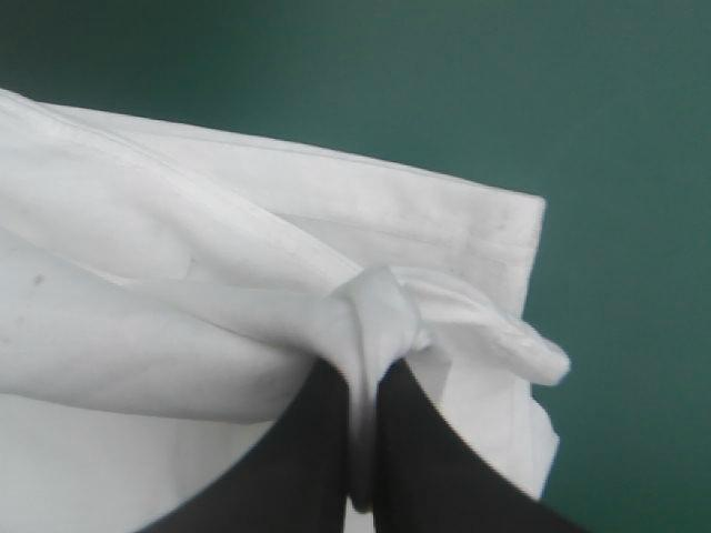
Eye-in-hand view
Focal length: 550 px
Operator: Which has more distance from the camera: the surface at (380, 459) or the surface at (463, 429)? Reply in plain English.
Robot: The surface at (463, 429) sits farther back.
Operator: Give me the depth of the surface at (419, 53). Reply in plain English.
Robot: That's 17.8 centimeters.
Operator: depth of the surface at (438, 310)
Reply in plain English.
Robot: 17.1 centimeters.
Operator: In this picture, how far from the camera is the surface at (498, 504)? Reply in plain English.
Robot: About 6.5 centimeters.
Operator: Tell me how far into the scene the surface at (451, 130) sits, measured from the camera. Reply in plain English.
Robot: The camera is 18.0 centimeters from the surface at (451, 130).
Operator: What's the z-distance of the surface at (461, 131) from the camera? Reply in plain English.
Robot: Approximately 18.0 centimeters.
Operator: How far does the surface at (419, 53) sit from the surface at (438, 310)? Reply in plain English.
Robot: Best guess: 8.3 centimeters.
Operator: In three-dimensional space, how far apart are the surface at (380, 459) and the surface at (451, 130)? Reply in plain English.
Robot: Close to 12.0 centimeters.
